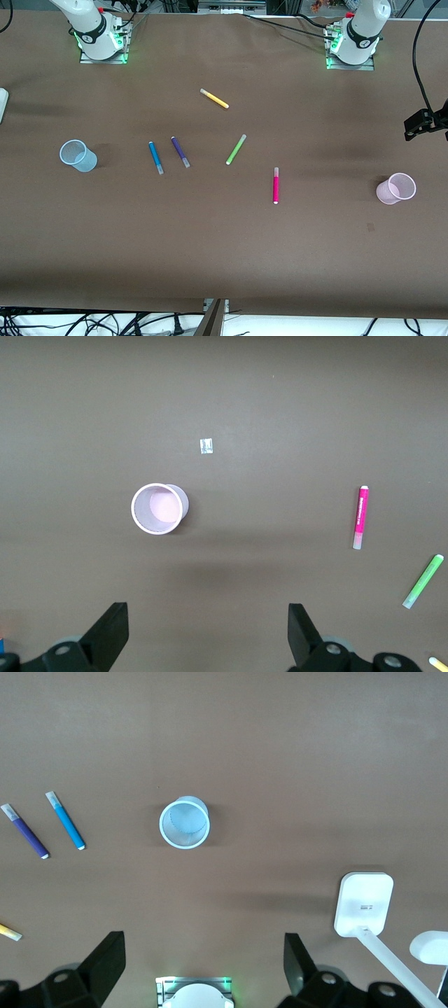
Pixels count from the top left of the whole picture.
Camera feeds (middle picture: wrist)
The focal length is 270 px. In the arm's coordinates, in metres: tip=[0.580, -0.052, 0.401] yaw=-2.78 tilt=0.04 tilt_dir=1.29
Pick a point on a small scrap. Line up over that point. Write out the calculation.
Small scrap: pixel (205, 445)
Going straight down, the gripper lands at: (225, 513)
Offset right in the image ≈ -0.038 m
Offset up in the image ≈ 0.140 m
Image right, in the arm's axes = (cos(yaw), sin(yaw)) = (cos(-2.78), sin(-2.78)) = (-0.935, -0.354)
Image up, in the arm's axes = (-sin(yaw), cos(yaw)) = (0.354, -0.935)
Move = offset right * image right + offset up * image up = -0.038 * (-0.935, -0.354) + 0.140 * (0.354, -0.935) = (0.085, -0.117) m
New position = tip + move = (0.580, -0.052) + (0.085, -0.117) = (0.665, -0.169) m
Length of the move = sqrt(0.085^2 + (-0.117)^2) = 0.145 m
Already lined up (within 0.02 m)? 0.145 >= 0.02, so no
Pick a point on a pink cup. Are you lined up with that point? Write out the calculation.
Pink cup: pixel (160, 509)
Going straight down, the gripper lands at: (225, 513)
Offset right in the image ≈ -0.132 m
Offset up in the image ≈ 0.015 m
Image right, in the arm's axes = (cos(yaw), sin(yaw)) = (cos(-2.78), sin(-2.78)) = (-0.935, -0.354)
Image up, in the arm's axes = (-sin(yaw), cos(yaw)) = (0.354, -0.935)
Move = offset right * image right + offset up * image up = -0.132 * (-0.935, -0.354) + 0.015 * (0.354, -0.935) = (0.129, 0.033) m
New position = tip + move = (0.580, -0.052) + (0.129, 0.033) = (0.709, -0.019) m
Length of the move = sqrt(0.129^2 + 0.033^2) = 0.133 m
Lined up (within 0.02 m)? 0.133 >= 0.02, so no
